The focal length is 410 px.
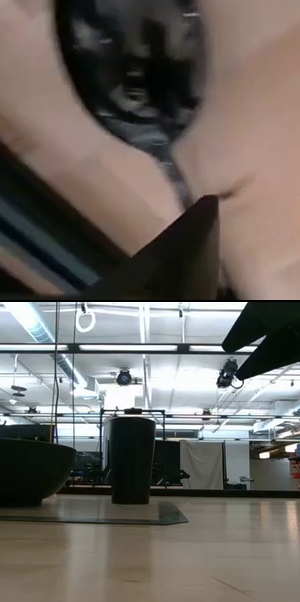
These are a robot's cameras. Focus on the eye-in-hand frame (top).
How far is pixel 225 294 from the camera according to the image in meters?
0.201

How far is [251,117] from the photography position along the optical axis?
0.145m

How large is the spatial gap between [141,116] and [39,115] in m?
0.038

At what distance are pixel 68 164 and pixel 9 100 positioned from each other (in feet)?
0.104

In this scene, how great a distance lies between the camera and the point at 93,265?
180mm

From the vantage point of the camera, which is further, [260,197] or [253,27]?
[260,197]

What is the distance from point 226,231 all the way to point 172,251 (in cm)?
11.1

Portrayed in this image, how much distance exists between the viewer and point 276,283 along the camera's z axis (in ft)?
0.642

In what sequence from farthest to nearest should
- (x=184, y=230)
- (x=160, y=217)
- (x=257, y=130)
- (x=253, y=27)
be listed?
(x=160, y=217), (x=257, y=130), (x=253, y=27), (x=184, y=230)

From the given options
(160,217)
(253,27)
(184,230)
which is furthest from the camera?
(160,217)

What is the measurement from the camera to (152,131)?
147 millimetres

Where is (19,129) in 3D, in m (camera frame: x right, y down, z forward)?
(-0.046, -0.008, 0.162)

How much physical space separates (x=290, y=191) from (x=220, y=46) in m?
0.068

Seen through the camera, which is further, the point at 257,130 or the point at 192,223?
the point at 257,130

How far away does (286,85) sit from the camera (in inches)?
5.33

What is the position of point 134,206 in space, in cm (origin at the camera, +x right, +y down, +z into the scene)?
(-0.6, 2.4, 17.7)

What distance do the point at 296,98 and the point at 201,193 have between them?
0.183 ft

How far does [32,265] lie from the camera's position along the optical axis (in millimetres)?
182

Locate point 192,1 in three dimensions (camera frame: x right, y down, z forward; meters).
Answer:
(0.013, -0.044, 0.122)

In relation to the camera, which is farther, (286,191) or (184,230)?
(286,191)

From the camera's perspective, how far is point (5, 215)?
0.543ft

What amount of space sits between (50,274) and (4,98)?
7.6cm

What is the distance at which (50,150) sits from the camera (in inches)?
6.51
